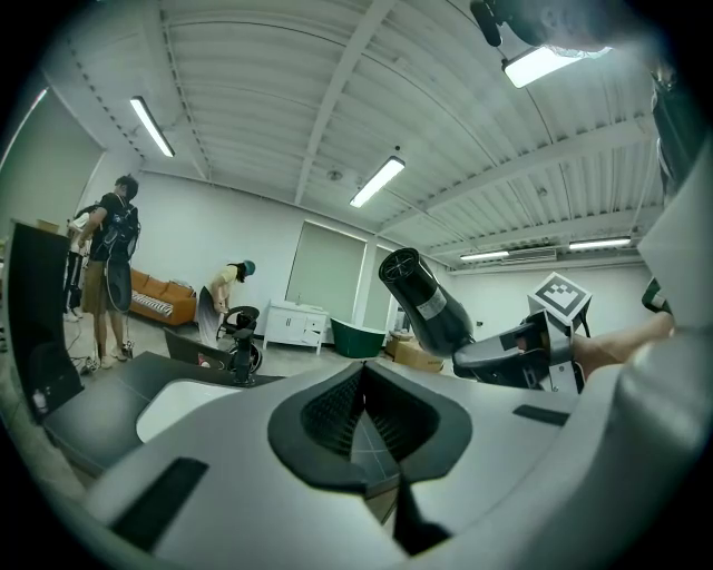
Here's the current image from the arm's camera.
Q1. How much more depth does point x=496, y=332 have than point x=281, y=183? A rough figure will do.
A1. 1.0 m

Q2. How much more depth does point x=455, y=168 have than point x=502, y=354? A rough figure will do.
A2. 1.6 m

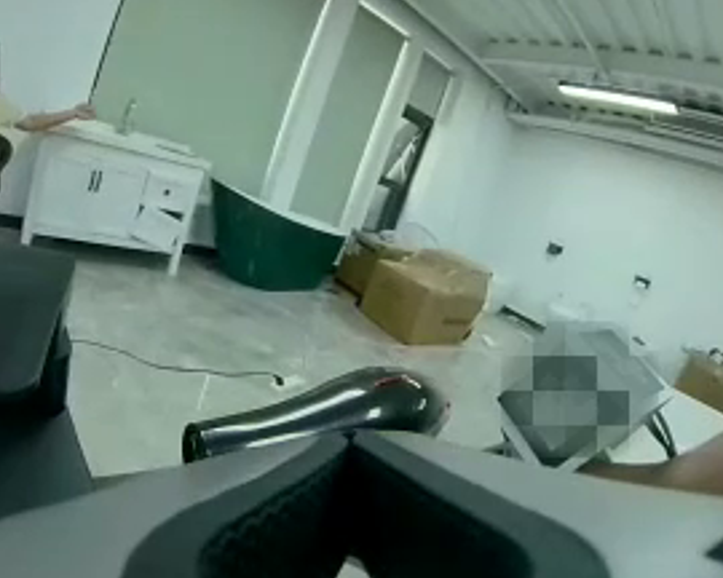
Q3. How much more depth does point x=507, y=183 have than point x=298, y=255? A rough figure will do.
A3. 2.3 m

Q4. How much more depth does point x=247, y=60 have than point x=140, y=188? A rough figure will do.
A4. 0.6 m

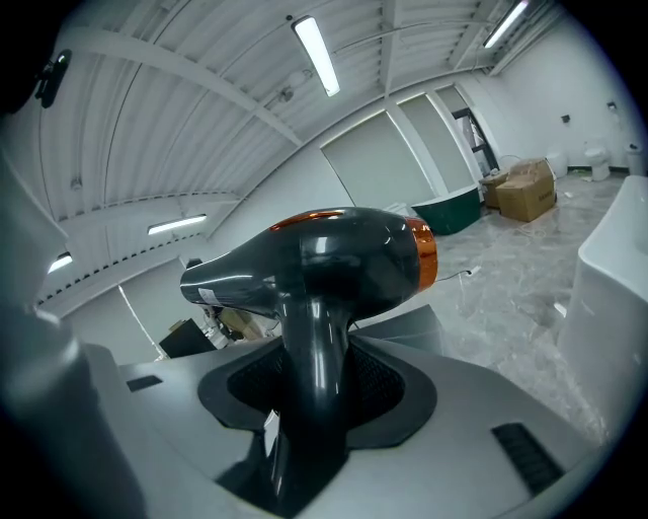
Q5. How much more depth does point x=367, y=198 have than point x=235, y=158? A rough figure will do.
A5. 0.7 m

